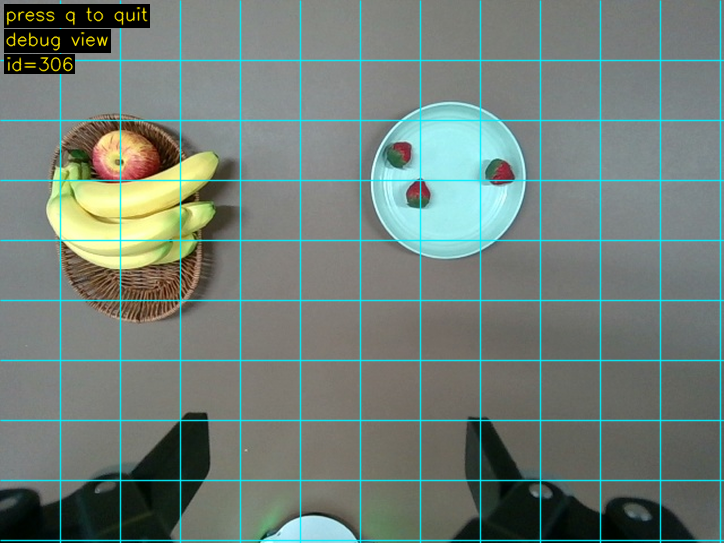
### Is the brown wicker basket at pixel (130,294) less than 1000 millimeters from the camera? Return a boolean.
True

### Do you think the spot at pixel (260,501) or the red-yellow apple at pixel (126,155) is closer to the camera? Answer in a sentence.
Between the spot at pixel (260,501) and the red-yellow apple at pixel (126,155), the lens is nearest to the red-yellow apple at pixel (126,155).

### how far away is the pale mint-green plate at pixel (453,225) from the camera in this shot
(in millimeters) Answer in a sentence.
In this image, the depth of the pale mint-green plate at pixel (453,225) is roughly 593 millimeters.

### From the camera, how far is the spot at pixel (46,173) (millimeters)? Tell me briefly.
The spot at pixel (46,173) sits 609 millimeters from the camera.

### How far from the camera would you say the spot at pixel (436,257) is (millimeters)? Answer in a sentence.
The camera is separated from the spot at pixel (436,257) by 587 millimeters.

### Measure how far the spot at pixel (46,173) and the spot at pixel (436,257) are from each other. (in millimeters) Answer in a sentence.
The real-world distance between the spot at pixel (46,173) and the spot at pixel (436,257) is approximately 554 millimeters.

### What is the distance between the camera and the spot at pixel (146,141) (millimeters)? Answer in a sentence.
Measured from the camera, the spot at pixel (146,141) is 552 millimeters away.

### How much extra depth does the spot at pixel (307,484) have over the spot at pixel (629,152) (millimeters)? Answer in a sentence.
In this image, the spot at pixel (307,484) is behind the spot at pixel (629,152) by roughly 126 millimeters.

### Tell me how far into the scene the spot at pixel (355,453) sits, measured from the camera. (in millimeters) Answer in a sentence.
The distance between the lens and the spot at pixel (355,453) is 681 millimeters.

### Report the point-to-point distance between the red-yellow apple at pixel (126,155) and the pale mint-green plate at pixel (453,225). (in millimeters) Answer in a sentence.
The segment joining the red-yellow apple at pixel (126,155) and the pale mint-green plate at pixel (453,225) has a length of 423 millimeters.

